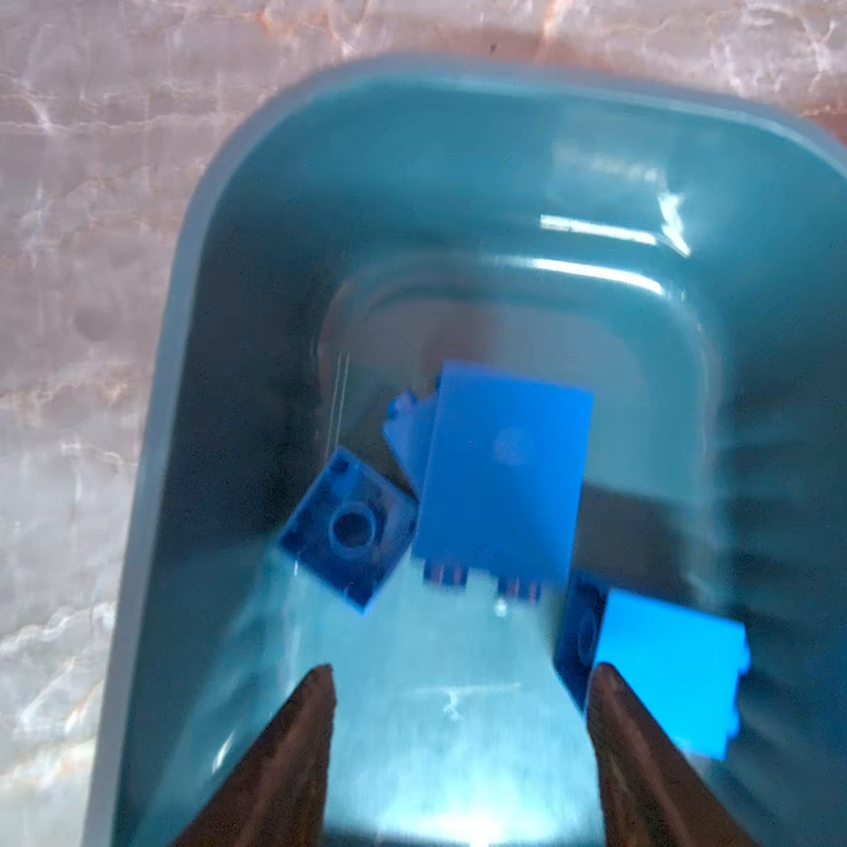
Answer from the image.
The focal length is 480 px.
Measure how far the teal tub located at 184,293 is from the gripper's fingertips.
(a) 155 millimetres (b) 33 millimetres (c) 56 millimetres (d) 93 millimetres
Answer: d
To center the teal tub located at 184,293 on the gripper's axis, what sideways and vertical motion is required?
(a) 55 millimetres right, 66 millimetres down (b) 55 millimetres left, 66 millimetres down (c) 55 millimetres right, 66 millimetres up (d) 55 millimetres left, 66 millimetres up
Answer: d
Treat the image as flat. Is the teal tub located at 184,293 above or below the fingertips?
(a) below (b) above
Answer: b
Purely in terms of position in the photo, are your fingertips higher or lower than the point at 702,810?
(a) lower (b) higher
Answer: b
